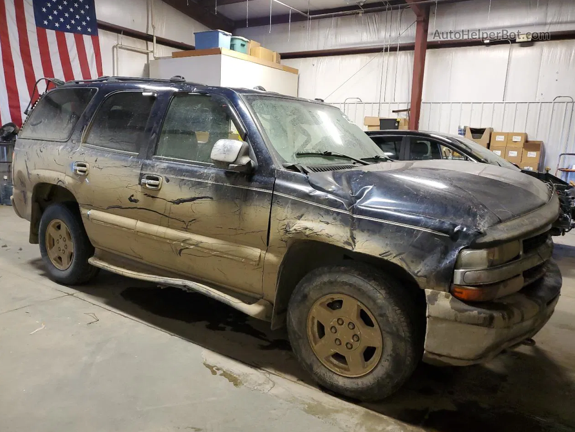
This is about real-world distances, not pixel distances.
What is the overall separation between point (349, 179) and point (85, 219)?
246 centimetres

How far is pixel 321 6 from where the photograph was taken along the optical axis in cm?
1223

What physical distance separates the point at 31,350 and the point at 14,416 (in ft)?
2.46

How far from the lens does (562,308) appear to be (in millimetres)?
4291

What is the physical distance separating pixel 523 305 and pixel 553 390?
3.33 ft

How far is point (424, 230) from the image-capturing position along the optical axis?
2100 millimetres

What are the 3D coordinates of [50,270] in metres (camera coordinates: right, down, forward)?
(-2.36, 0.54, 4.19)

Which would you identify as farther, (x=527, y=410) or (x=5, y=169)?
(x=5, y=169)

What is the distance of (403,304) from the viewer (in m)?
2.25

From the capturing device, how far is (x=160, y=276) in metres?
3.31

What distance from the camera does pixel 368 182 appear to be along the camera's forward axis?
2.40 metres

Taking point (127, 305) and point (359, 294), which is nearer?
point (359, 294)

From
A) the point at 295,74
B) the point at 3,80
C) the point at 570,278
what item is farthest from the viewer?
the point at 295,74

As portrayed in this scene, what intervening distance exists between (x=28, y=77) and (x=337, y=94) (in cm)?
806

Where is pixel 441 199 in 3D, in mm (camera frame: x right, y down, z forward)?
(793, -83, 2167)

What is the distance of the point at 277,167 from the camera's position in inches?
104

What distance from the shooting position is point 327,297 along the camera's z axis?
247cm

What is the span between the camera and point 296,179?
2.54m

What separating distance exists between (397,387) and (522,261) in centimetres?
96

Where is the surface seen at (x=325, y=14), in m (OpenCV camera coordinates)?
(1.10, -5.85, 12.28)

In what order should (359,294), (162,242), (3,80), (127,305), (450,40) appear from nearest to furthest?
(359,294) < (162,242) < (127,305) < (3,80) < (450,40)

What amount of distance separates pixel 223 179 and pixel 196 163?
32 centimetres
